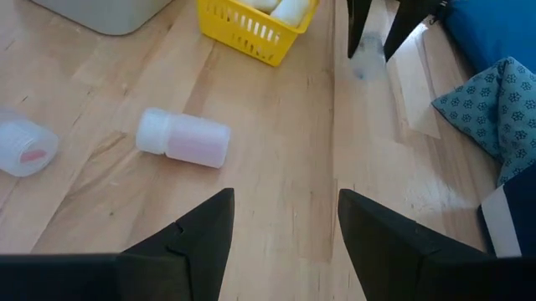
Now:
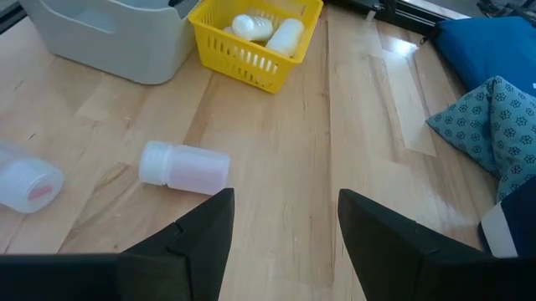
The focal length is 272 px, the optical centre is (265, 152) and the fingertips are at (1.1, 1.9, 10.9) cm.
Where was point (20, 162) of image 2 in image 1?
[11, 124]
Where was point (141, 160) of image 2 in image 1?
[139, 127]
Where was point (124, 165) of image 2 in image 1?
[121, 134]
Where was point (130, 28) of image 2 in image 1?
out of view
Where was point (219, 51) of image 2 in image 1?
[219, 17]
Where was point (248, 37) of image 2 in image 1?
[251, 4]
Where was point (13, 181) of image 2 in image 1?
[4, 142]
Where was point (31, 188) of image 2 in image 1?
[23, 151]
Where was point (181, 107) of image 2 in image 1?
[180, 77]
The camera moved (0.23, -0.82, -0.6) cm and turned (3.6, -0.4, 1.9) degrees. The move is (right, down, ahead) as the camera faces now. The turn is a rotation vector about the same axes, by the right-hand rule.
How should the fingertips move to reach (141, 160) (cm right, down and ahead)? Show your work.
In image 1: (139, 127)
Lens distortion: small
Without the rotation = (139, 127) rotated by (-3.6, 0.4, -1.9) degrees = (141, 148)
Shift in y = 148 − 160 = -12 px
Pixels from centre = 148 − 152 = -4 px
Depth = (focal length × move down − pixels from centre × move ahead) ÷ shift = (272 × (-0.82) − (-4) × (-0.6)) ÷ (-12) = (-223.04 − 2.4) ÷ (-12) = -225.44 ÷ (-12) = 18.8 cm
Right of the camera = (x − centre x) × depth ÷ focal length = (141 − 265) × 18.8 ÷ 272 = -8.6 cm
Down from the camera = (y − centre y) × depth ÷ focal length = (160 − 152) × 18.8 ÷ 272 = 0.6 cm
From the fingertips = (right, down, depth) − fingertips = (-8.6, 0.6, 18.8) − (1.1, 1.9, 10.9) = (-9.7, -1.3, 7.9) cm
If I closed now, would that point be between the fingertips? no
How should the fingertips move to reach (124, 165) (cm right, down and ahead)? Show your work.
In image 1: (121, 134)
Lens distortion: small
Without the rotation = (121, 134) rotated by (-3.6, 0.4, -1.9) degrees = (123, 156)
Shift in y = 156 − 165 = -9 px, too small to triangulate
Estimated depth ≈ 21.1 cm
Right of the camera ≈ -11.1 cm
Down from the camera ≈ 1.1 cm
From the fingertips = (right, down, depth) − fingertips = (-11.1, 1.1, 21.1) − (1.1, 1.9, 10.9) = (-12.2, -0.8, 10.2) cm
If I closed now, would that point be between the fingertips? no
